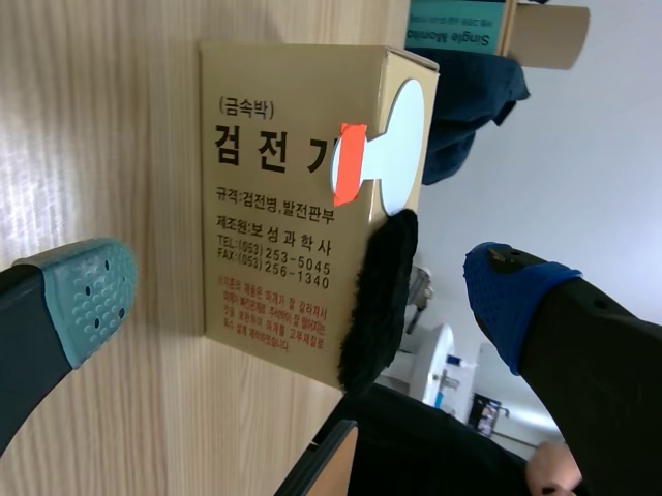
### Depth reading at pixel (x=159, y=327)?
Roughly 0.220 m.

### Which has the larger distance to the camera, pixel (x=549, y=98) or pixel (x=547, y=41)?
Pixel (x=549, y=98).

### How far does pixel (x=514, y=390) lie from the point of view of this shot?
Roughly 2.479 m.

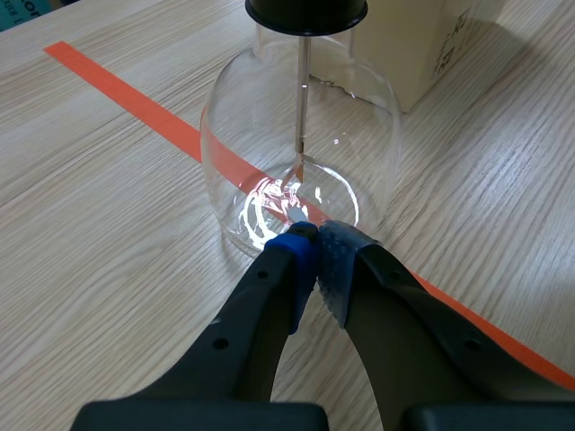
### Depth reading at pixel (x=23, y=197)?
Roughly 0.219 m.

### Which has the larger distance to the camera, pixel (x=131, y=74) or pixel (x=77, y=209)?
Pixel (x=131, y=74).

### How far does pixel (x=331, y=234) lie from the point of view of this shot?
Roughly 0.116 m.

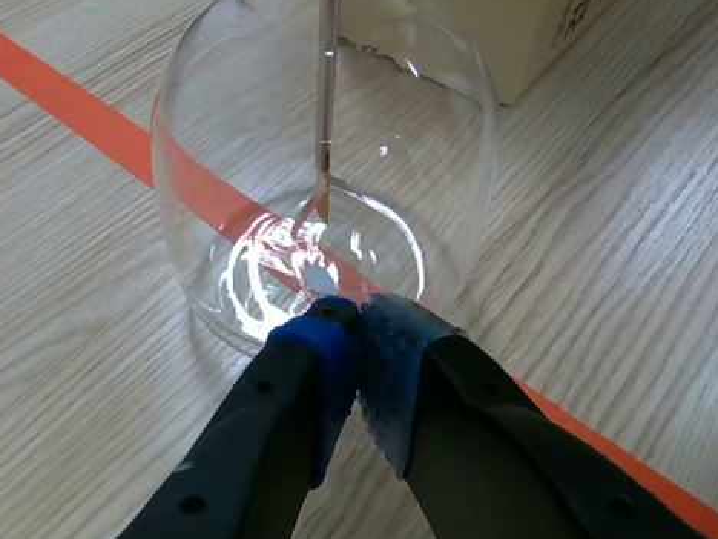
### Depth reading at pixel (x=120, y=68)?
Roughly 0.270 m.

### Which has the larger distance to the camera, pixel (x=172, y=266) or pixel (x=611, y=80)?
Pixel (x=611, y=80).

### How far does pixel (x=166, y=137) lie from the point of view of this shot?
Roughly 0.143 m.

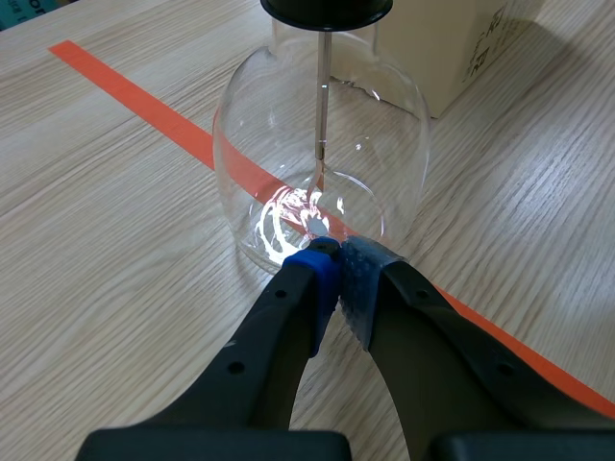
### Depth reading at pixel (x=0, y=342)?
Roughly 0.174 m.

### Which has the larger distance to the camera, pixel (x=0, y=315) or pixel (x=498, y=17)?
Pixel (x=498, y=17).

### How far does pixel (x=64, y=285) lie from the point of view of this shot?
Roughly 0.190 m.

